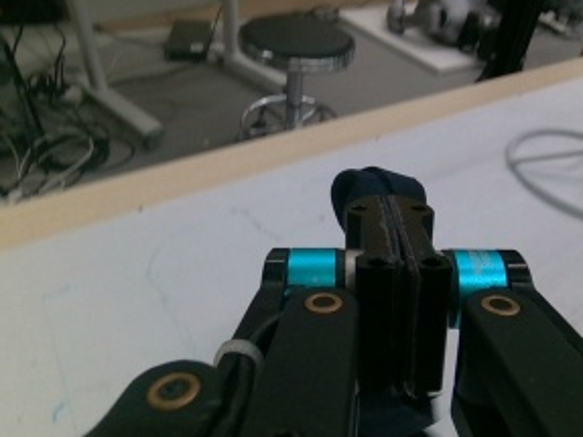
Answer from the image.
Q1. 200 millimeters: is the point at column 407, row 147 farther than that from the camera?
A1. yes

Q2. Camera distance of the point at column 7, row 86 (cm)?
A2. about 128.6 centimeters

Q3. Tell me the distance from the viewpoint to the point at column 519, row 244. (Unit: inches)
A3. about 11.0 inches

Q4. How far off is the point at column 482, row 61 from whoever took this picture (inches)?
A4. about 84.4 inches

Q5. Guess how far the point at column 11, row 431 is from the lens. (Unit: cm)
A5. about 19.1 centimeters

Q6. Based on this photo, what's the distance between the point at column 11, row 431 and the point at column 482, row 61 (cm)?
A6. about 240.7 centimeters

